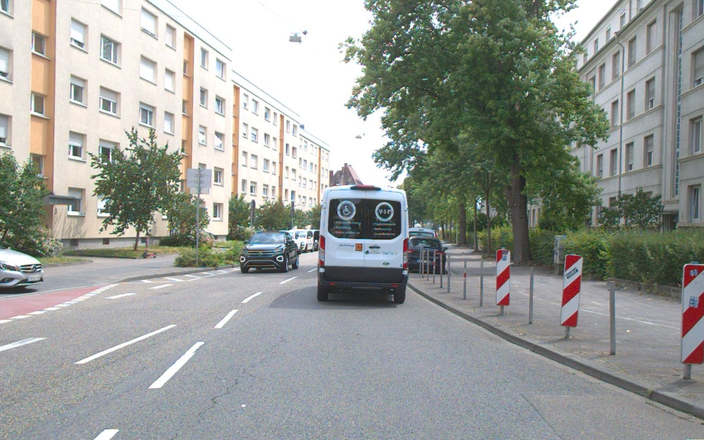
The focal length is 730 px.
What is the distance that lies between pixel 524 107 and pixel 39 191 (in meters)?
20.2

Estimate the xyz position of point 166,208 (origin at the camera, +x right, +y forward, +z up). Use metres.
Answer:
(-10.25, 40.64, 0.64)

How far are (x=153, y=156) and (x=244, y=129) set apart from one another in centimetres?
3788

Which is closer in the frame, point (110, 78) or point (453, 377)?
point (453, 377)

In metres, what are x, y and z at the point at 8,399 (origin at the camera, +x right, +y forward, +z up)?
(-3.14, 6.71, -1.57)

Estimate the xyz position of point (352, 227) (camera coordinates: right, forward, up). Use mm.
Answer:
(21, 15275, -146)

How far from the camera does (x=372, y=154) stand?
72.2 m

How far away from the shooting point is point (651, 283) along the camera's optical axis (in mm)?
18185

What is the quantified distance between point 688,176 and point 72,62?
30940 mm

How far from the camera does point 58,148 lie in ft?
119

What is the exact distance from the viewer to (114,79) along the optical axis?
42074 millimetres

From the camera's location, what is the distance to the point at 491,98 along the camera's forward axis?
30684 millimetres

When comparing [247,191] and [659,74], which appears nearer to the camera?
[659,74]

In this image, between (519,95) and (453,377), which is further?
(519,95)

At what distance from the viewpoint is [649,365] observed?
823 cm

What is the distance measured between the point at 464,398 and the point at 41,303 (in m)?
12.2

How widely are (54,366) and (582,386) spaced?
5844 millimetres

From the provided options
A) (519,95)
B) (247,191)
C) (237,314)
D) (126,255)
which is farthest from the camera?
(247,191)

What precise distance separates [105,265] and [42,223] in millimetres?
3122

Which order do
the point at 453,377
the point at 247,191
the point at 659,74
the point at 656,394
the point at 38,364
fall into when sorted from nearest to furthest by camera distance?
the point at 656,394
the point at 453,377
the point at 38,364
the point at 659,74
the point at 247,191

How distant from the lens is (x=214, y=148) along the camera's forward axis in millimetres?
58889

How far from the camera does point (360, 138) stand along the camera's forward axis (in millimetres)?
61108

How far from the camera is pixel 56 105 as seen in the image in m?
36.2
